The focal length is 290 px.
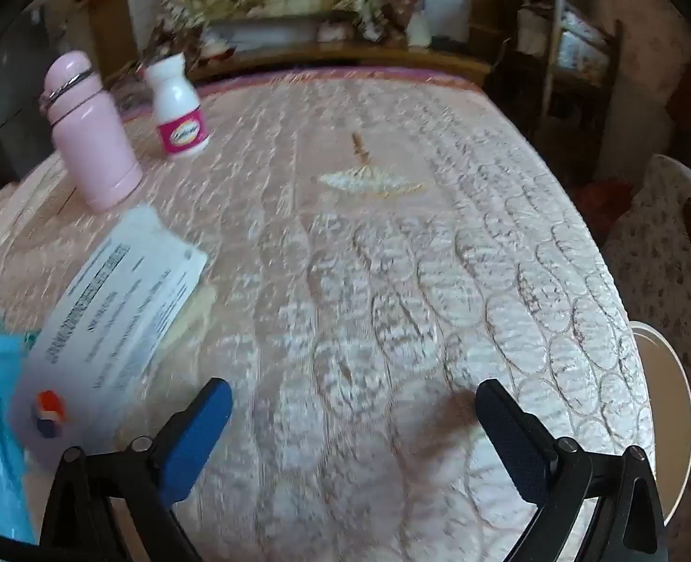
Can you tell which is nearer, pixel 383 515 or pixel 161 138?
pixel 383 515

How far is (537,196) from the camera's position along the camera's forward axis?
18.6 centimetres

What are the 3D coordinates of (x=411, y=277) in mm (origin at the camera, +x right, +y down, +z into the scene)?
(31, -2, 135)

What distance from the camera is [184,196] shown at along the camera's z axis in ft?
0.564

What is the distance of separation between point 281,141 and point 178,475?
0.739 feet

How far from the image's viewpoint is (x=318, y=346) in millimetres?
114

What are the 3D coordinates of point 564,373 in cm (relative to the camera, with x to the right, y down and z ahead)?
(10.6, 4.3, 10.6)

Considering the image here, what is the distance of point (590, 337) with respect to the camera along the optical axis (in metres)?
0.117

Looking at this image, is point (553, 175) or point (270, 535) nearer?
point (270, 535)

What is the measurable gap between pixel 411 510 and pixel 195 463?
75 millimetres

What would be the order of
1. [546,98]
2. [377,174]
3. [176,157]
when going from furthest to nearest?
[546,98]
[176,157]
[377,174]

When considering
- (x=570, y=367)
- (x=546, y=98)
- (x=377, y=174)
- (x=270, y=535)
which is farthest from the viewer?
(x=546, y=98)

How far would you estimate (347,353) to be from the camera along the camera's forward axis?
0.371 feet

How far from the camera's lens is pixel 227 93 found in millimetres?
305

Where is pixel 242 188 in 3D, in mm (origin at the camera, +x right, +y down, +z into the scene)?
(-66, -60, 174)

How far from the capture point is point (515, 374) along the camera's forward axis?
10.7 cm

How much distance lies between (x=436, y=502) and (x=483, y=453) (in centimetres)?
2.7

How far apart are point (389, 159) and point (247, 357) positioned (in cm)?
16.3

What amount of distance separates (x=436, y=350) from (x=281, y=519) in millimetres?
90

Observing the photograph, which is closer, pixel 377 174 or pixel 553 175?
pixel 377 174

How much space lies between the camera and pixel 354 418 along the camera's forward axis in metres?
0.098

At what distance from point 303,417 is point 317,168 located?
6.06 inches

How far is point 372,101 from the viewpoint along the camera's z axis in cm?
26.9
